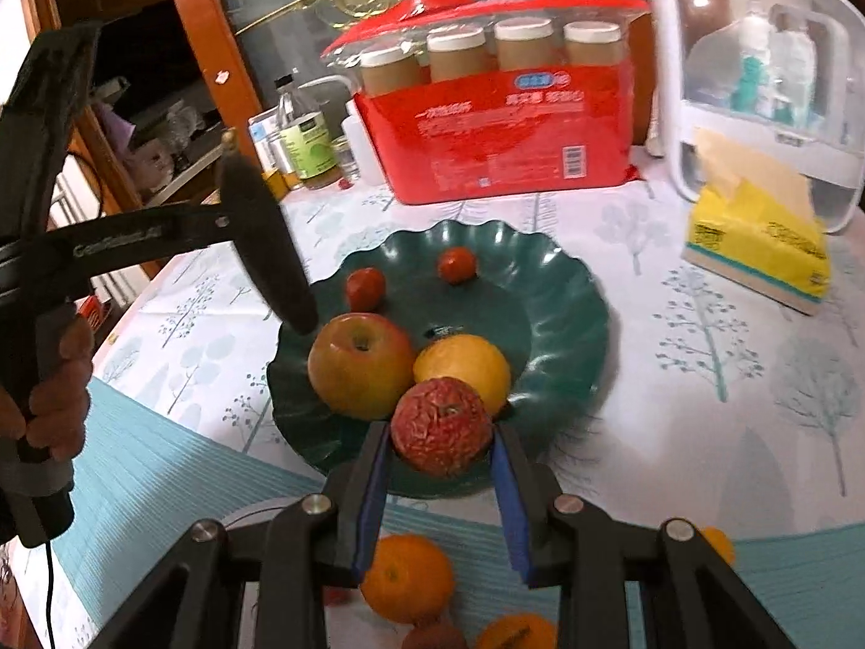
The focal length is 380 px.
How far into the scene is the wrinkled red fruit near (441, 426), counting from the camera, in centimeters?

It's about 10.3 centimeters away.

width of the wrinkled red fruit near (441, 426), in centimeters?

Probably around 3.0 centimeters.

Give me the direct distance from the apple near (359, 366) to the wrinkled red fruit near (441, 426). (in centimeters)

About 10.8 centimeters.

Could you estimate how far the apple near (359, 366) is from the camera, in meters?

Around 0.201 meters.

